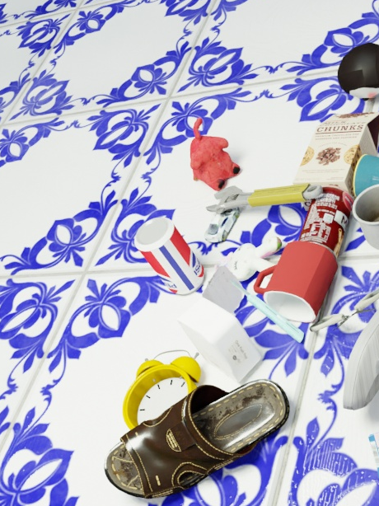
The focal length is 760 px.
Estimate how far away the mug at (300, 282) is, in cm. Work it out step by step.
Edge pixels: (318, 243), (289, 320)
Physical size across the line of sight ≈ 12.6 cm
Apparent size = sqrt((318 - 289)^2 + (320 - 243)^2) = 82 px
Depth = focal length * physical size / apparent size = 760 * 12.6 / 82 = 116.8 cm
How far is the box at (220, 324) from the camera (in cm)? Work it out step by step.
Edge pixels: (189, 307), (260, 361)
Physical size across the line of sight ≈ 13.6 cm
Apparent size = sqrt((260 - 189)^2 + (361 - 307)^2) = 89 px
Depth = focal length * physical size / apparent size = 760 * 13.6 / 89 = 116.1 cm
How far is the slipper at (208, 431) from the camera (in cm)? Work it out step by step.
Edge pixels: (116, 487), (277, 385)
Physical size across the line of sight ≈ 25.8 cm
Apparent size = sqrt((277 - 116)^2 + (487 - 385)^2) = 191 px
Depth = focal length * physical size / apparent size = 760 * 25.8 / 191 = 102.7 cm
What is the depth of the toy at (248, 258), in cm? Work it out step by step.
Edge pixels: (230, 271), (282, 240)
Physical size across the line of sight ≈ 10.0 cm
Apparent size = sqrt((282 - 230)^2 + (271 - 240)^2) = 61 px
Depth = focal length * physical size / apparent size = 760 * 10.0 / 61 = 124.6 cm
